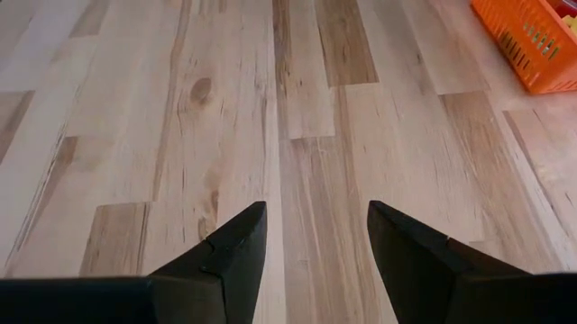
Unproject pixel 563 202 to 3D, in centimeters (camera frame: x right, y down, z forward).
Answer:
(17.6, 2.6, 19.0)

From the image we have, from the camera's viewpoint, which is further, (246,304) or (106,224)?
(106,224)

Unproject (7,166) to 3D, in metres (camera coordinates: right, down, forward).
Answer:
(-0.225, 0.004, 0.227)

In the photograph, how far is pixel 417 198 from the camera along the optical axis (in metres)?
0.197

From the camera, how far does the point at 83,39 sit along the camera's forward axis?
297 mm

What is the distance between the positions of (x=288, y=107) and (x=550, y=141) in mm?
196

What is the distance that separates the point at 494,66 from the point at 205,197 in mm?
263

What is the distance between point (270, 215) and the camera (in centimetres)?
19.7

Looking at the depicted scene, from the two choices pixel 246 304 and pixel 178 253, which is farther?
pixel 178 253

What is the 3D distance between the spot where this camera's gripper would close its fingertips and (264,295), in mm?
92

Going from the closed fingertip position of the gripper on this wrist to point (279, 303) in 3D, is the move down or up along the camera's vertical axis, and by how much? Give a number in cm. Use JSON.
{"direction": "down", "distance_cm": 6.5}

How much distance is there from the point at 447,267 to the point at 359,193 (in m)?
0.141

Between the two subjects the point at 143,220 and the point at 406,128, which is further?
the point at 406,128

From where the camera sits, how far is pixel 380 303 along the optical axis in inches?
6.59

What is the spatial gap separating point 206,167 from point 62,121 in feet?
0.461

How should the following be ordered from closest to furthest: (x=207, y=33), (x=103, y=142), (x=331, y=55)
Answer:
(x=103, y=142)
(x=331, y=55)
(x=207, y=33)

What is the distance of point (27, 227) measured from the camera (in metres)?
0.201

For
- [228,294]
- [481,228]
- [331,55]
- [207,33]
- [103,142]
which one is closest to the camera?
[228,294]

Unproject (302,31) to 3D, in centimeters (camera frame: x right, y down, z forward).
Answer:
(0.8, -12.8, 28.4)

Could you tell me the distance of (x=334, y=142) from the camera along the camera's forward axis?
221mm

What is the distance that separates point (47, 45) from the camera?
0.968ft

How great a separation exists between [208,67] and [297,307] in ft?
0.702

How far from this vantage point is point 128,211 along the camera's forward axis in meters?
0.203

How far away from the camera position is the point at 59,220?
0.665ft

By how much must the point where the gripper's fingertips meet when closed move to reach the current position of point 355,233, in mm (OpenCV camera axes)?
(29, 28, 79)

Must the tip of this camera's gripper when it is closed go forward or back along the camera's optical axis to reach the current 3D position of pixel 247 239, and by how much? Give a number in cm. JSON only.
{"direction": "back", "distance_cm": 3.3}

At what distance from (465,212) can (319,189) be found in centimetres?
9.7
